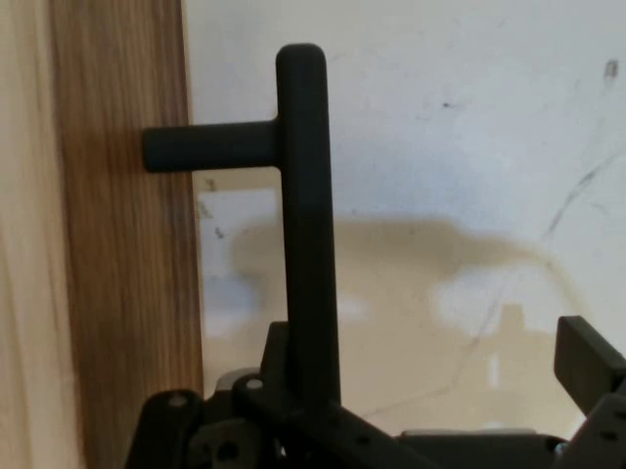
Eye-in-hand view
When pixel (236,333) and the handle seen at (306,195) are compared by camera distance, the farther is pixel (236,333).
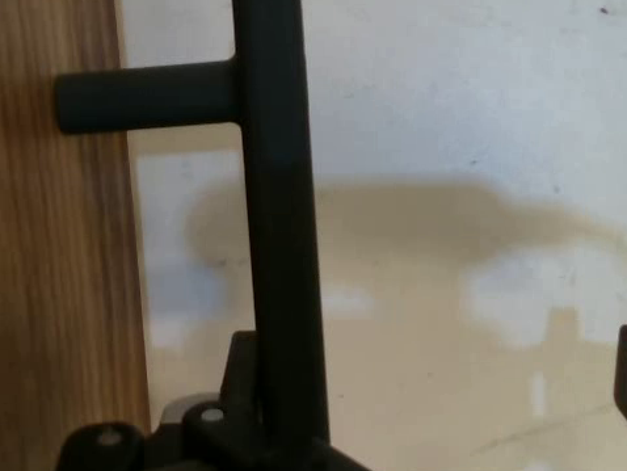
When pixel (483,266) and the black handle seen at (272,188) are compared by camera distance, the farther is pixel (483,266).
